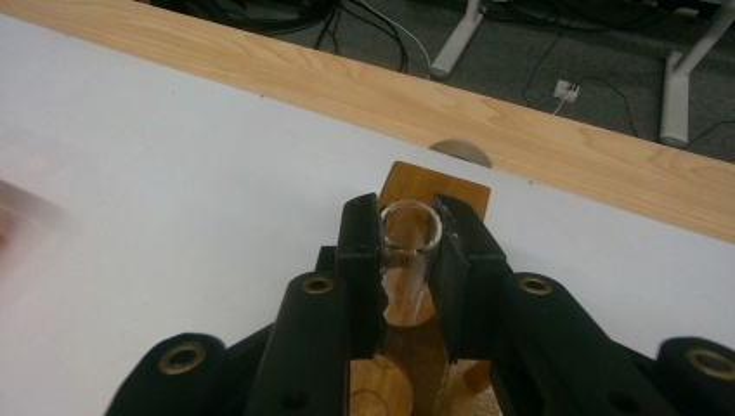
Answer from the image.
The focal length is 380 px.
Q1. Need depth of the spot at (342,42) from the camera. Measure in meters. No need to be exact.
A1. 1.43

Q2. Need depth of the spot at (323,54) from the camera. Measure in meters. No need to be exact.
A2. 0.35

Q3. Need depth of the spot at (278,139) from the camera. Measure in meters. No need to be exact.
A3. 0.26

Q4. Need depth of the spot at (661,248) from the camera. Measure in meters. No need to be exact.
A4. 0.22

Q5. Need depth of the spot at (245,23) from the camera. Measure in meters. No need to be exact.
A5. 1.36

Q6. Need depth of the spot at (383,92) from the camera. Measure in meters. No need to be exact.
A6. 0.32

